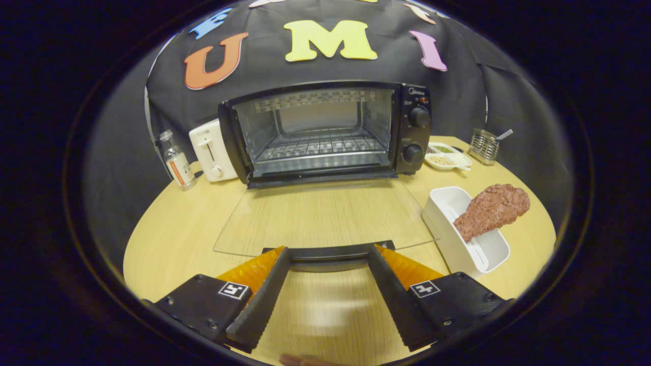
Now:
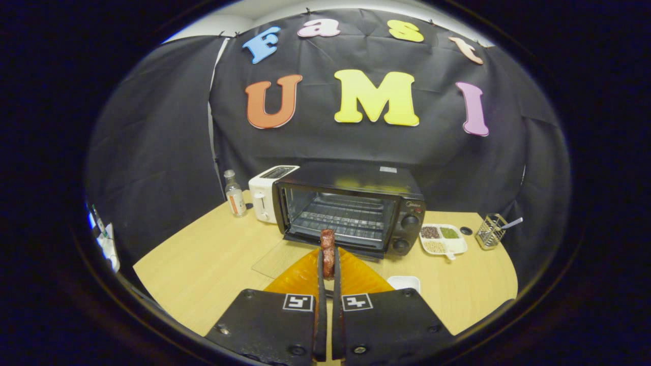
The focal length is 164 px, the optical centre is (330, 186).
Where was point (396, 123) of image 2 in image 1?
[354, 57]
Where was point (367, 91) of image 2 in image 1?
[320, 35]
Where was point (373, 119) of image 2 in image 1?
[329, 55]
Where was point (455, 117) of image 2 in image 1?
[412, 54]
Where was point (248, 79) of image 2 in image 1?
[189, 51]
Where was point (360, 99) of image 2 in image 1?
[313, 41]
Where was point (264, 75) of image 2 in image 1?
[207, 43]
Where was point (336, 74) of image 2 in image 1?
[286, 25]
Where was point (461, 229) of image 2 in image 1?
[452, 147]
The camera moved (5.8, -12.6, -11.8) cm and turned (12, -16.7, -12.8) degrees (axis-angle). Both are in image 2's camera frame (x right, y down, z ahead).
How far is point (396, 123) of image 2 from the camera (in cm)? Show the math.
In image 1: (354, 57)
Lens distortion: too large to triangulate
Estimated depth: about 57.9 cm
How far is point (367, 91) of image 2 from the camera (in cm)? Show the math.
In image 1: (320, 35)
Lens distortion: too large to triangulate
Estimated depth: about 56.4 cm
